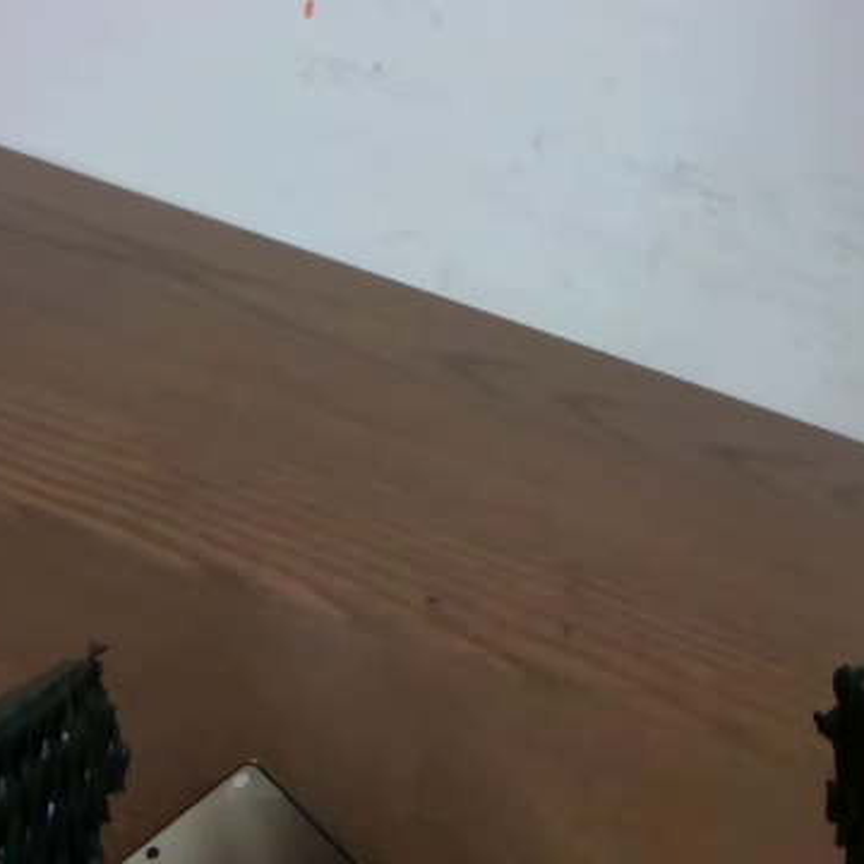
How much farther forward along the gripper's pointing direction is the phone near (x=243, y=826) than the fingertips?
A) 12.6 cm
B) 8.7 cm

B) 8.7 cm

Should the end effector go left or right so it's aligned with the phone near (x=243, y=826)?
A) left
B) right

A) left

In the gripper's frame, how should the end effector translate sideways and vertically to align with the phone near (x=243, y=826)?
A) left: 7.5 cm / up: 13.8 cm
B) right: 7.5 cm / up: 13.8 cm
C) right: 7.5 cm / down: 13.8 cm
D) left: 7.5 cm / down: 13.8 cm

D) left: 7.5 cm / down: 13.8 cm

